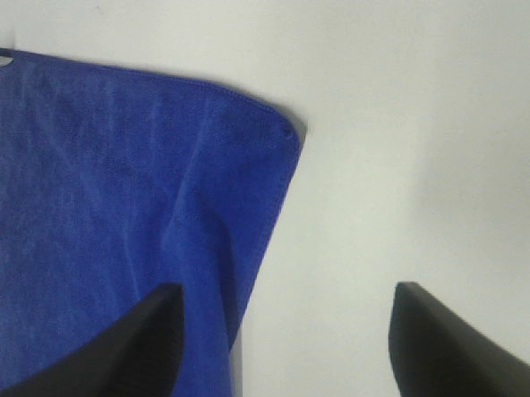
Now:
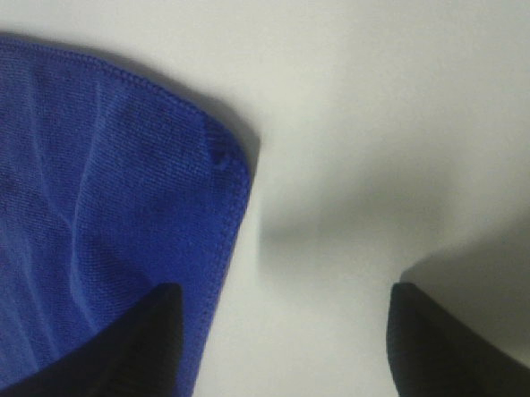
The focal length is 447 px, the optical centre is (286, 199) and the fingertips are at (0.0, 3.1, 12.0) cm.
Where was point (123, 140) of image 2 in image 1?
[224, 130]
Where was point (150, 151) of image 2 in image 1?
[241, 135]
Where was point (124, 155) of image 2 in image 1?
[223, 139]
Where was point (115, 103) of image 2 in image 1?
[219, 109]
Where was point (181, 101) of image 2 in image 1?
[263, 105]
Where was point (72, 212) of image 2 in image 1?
[173, 183]
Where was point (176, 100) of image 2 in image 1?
[260, 105]
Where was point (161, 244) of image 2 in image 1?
[238, 197]
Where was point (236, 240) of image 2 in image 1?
[288, 190]
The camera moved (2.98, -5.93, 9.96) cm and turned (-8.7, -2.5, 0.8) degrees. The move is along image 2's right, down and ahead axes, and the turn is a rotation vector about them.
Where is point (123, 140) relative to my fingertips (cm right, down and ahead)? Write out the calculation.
Same point in image 1: (224, 130)
Lens distortion: small
With the camera's turn undone = (224, 130) rotated by (8.7, 2.5, -0.8) degrees = (240, 60)
Disparity in x = 240 - 123 = 117 px
Pixels from centre = 240 - 286 = -46 px
Depth = (focal length * move right - pixels from centre * move ahead) / disparity = (447 * 2.98 - (-46) * 9.96) / 117 = (1332.06 - (-458.16)) / 117 = 1790.22 / 117 = 15.3 cm
Right of the camera = (x - centre x) * depth / focal length = (123 - 286) * 15.3 / 447 = -5.6 cm
Down from the camera = (y - centre y) * depth / focal length = (140 - 199) * 15.3 / 447 = -2.0 cm
Offset = (right, down, depth) - fingertips = (-5.6, -2.0, 15.3) - (0.0, 3.1, 12.0) = (-5.6, -5.1, 3.3) cm
Is that point where the fingertips would close? no
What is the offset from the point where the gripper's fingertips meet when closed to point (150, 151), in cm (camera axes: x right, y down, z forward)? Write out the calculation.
Same point in image 1: (241, 135)
Lens distortion: small
With the camera's turn undone = (241, 135) rotated by (8.7, 2.5, -0.8) degrees = (258, 65)
Disparity in x = 258 - 150 = 108 px
Pixels from centre = 258 - 286 = -28 px
Depth = (focal length * move right - pixels from centre * move ahead) / disparity = (447 * 2.98 - (-28) * 9.96) / 108 = (1332.06 - (-278.88)) / 108 = 1610.94 / 108 = 14.9 cm
Right of the camera = (x - centre x) * depth / focal length = (150 - 286) * 14.9 / 447 = -4.5 cm
Down from the camera = (y - centre y) * depth / focal length = (151 - 199) * 14.9 / 447 = -1.6 cm
Offset = (right, down, depth) - fingertips = (-4.5, -1.6, 14.9) - (0.0, 3.1, 12.0) = (-4.5, -4.7, 2.9) cm
Is that point where the fingertips would close? no
